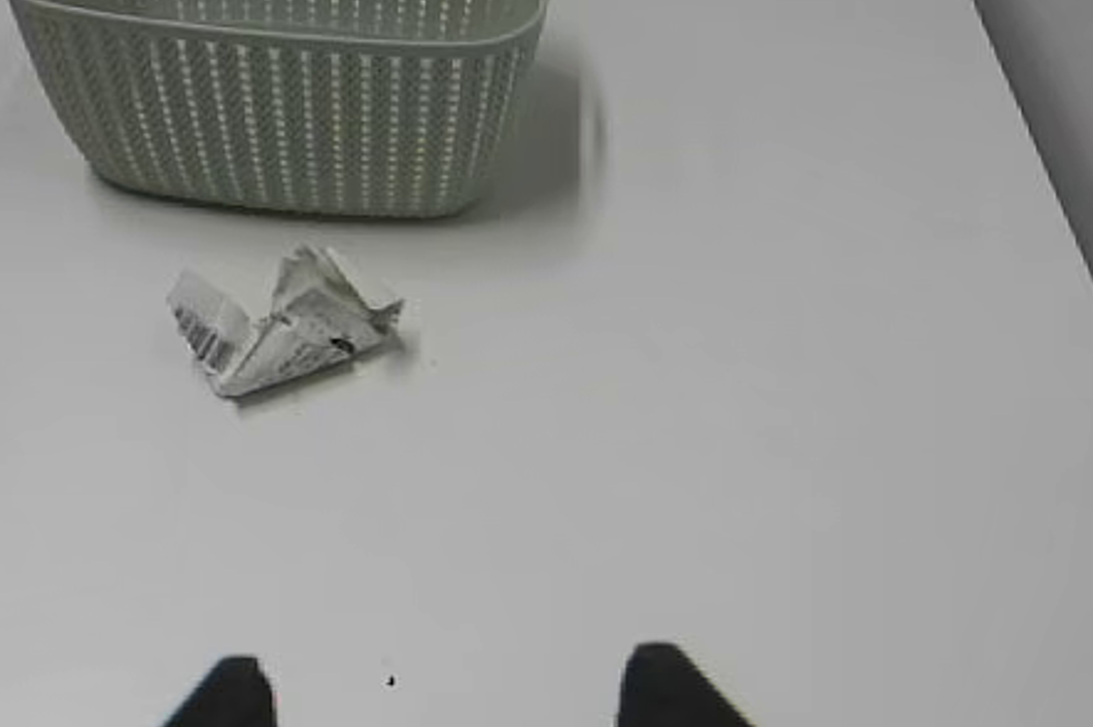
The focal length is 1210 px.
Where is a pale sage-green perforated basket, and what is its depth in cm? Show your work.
Pixel: (290, 90)
Opposite edges: (40, 80), (525, 80)
Size in pixels = 525 - 40 = 485 px
Real size: about 18.3 cm
Distance from the camera = focal length * real size / size in pixels = 1210 * 18.3 / 485 = 45.7 cm
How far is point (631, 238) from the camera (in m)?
0.51
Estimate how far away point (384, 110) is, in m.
0.45
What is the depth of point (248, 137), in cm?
46.5
